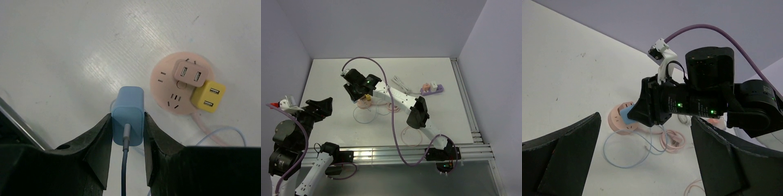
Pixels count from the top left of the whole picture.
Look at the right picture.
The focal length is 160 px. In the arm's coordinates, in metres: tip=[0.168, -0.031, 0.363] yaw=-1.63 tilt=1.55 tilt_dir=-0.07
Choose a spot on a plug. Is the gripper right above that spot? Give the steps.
Plug: pixel (624, 112)
Going straight down, the gripper lands at: (571, 181)
Gap right in the image ≈ 0.054 m
Gap up in the image ≈ 0.138 m
Image right, in the arm's axes = (cos(yaw), sin(yaw)) = (cos(-1.63), sin(-1.63)) = (-0.059, -0.998)
Image up, in the arm's axes = (-sin(yaw), cos(yaw)) = (0.998, -0.059)
Move = gap right × image right + gap up × image up = 0.054 × (-0.059, -0.998) + 0.138 × (0.998, -0.059) = (0.135, -0.062) m
Target = tip + move = (0.168, -0.031) + (0.135, -0.062) = (0.303, -0.093) m
Distance to move = √(0.135² + (-0.062)²) = 0.149 m
Lined up (within 0.02 m)? 0.149 ≥ 0.02, so no
